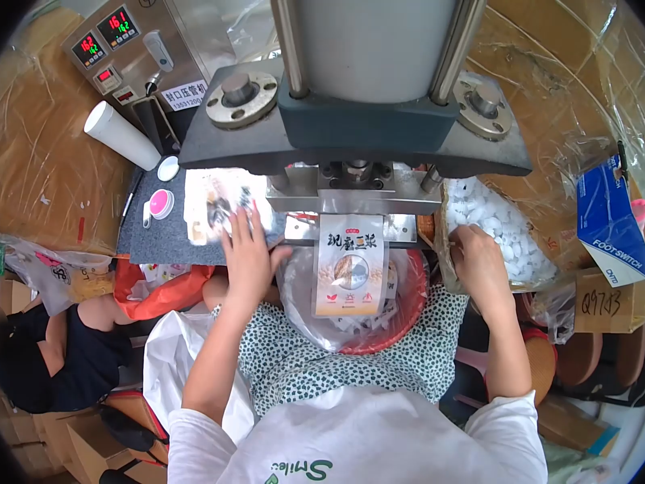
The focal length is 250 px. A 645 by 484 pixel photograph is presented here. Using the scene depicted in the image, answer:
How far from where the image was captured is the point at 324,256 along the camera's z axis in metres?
0.339

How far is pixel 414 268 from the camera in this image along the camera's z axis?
0.566 metres

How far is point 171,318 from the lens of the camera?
1.537 ft

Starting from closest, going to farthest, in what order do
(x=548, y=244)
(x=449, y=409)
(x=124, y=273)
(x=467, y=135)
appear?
(x=467, y=135) → (x=548, y=244) → (x=124, y=273) → (x=449, y=409)

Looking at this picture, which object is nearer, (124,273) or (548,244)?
(548,244)

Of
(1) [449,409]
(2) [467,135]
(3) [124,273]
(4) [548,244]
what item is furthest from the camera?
(1) [449,409]

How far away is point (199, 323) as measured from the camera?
54.7 cm

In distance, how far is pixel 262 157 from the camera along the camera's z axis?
0.479 ft

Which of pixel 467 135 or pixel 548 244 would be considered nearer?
pixel 467 135

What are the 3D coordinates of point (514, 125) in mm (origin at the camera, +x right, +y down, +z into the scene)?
(145, -89, 130)

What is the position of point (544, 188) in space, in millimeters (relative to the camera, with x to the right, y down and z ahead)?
(263, -65, 201)

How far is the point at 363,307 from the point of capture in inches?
13.72

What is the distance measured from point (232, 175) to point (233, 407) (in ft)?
1.719

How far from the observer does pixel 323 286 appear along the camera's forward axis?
1.097ft

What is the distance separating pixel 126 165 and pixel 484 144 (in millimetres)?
627

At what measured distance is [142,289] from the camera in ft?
1.955

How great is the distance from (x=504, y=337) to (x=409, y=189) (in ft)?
0.718

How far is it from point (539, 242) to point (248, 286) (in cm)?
43.9

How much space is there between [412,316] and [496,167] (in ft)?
1.580

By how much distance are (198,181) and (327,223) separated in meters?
0.258

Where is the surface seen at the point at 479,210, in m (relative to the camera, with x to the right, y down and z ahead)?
(0.239, -0.049, 0.323)

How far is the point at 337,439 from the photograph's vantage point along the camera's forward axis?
0.193 meters
